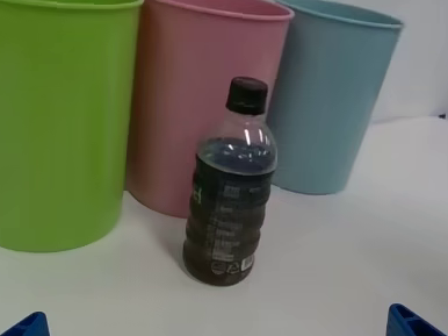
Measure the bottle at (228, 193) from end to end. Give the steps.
Physical size ≈ 18.5 cm
Edges: (211, 283), (252, 77)
Size in the image = sqrt((252 - 211)^2 + (283 - 77)^2) = 210 px
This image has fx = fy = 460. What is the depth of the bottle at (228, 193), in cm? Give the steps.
Depth = focal length * physical size / size in the image = 460 * 18.5 / 210 = 40.5 cm
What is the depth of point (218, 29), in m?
0.405
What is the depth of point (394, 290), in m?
0.448
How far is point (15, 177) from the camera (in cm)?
38.1
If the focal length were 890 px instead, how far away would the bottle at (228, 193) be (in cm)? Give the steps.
Depth = focal length * physical size / size in the image = 890 * 18.5 / 210 = 78.4 cm
